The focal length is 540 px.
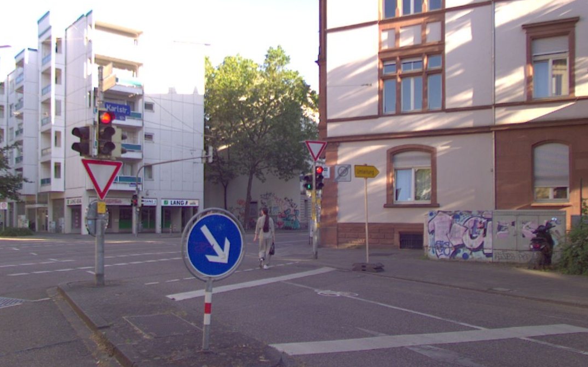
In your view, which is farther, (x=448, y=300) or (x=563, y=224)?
(x=563, y=224)

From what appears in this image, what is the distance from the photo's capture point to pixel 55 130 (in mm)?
47605

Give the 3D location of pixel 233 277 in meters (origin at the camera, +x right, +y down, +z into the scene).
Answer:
(-1.49, 2.27, 13.28)

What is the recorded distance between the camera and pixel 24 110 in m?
53.8

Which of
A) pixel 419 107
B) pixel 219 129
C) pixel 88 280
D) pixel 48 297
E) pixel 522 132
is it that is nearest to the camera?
pixel 48 297

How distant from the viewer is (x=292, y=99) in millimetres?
58495

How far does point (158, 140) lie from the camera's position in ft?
163

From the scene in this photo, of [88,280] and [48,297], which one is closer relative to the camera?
[48,297]

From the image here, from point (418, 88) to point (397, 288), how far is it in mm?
18824

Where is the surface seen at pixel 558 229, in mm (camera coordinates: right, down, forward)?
(7833, 1350, 16631)

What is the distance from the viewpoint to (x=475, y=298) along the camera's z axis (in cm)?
1059

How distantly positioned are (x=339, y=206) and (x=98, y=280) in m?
14.2

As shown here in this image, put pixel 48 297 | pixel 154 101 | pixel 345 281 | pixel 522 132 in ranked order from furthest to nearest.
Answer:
pixel 154 101, pixel 522 132, pixel 345 281, pixel 48 297

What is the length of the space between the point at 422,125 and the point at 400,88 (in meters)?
1.96

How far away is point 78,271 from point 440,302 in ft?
29.5

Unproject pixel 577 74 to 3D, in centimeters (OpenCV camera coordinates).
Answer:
(1030, -385, 2069)

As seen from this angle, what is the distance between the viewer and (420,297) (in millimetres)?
10317

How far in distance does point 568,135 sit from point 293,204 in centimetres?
4540

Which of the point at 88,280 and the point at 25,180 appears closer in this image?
the point at 88,280

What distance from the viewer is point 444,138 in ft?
74.4

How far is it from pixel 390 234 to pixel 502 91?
276 inches

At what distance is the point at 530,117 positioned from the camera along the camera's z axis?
21.3 metres

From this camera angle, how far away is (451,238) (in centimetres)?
1805
